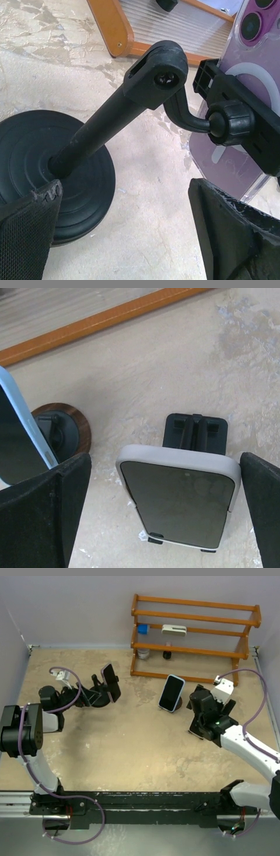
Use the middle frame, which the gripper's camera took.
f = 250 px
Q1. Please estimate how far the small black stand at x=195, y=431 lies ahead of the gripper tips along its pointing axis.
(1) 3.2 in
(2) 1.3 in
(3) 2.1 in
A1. 1

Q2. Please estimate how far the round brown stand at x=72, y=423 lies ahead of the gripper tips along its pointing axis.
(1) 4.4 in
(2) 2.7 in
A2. 1

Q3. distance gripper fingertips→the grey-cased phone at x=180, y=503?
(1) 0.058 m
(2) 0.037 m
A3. 2

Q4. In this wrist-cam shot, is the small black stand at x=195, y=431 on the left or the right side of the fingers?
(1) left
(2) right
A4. 2

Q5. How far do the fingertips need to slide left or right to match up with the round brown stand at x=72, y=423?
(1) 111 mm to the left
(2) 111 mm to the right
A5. 1

